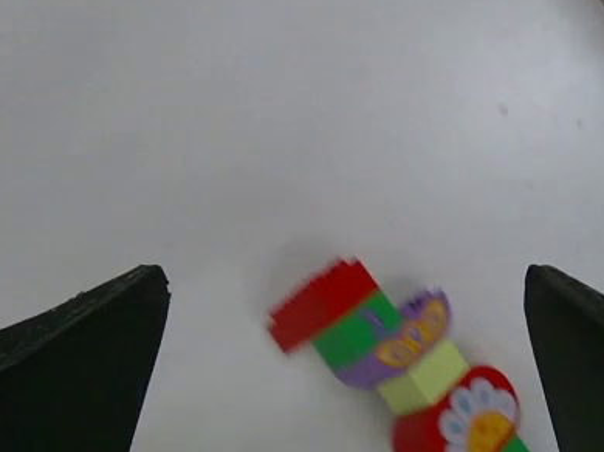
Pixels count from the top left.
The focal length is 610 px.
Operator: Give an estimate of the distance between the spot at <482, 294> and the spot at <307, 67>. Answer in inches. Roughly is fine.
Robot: 6 inches
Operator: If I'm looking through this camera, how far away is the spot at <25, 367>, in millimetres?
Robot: 96 millimetres
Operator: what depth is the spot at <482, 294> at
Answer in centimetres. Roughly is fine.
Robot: 32 centimetres
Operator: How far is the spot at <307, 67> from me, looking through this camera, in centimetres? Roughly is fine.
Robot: 35 centimetres
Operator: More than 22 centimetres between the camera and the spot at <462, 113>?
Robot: Yes
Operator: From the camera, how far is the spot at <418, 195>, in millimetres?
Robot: 333 millimetres
